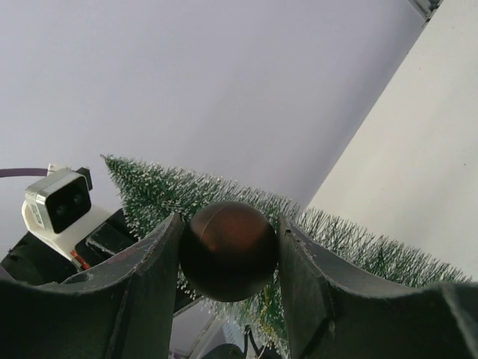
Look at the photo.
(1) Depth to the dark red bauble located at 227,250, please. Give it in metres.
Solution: 0.120
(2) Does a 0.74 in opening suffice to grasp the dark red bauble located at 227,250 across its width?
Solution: no
